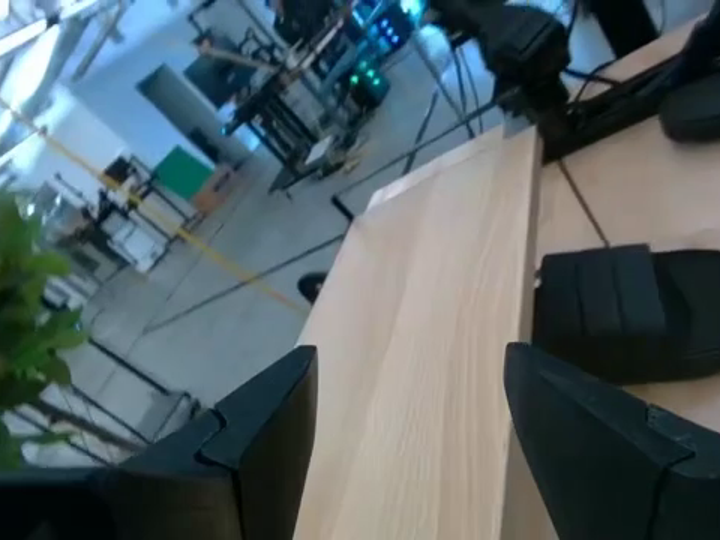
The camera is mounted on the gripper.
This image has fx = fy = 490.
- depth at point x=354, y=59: 496.2 centimeters
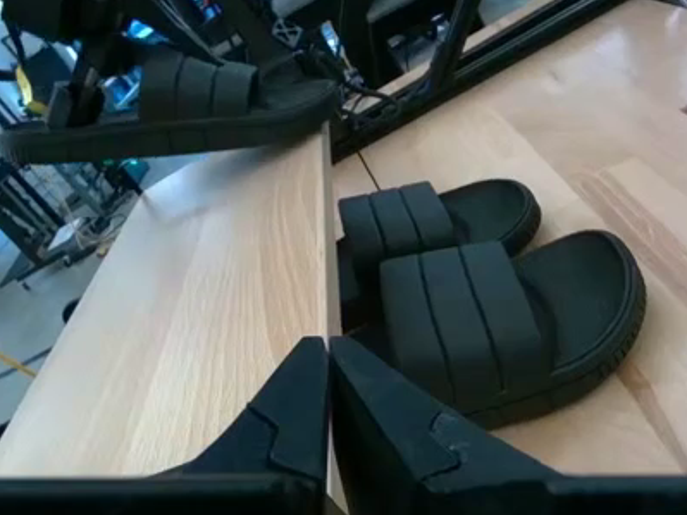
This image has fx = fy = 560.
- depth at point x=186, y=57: 37.4 centimeters
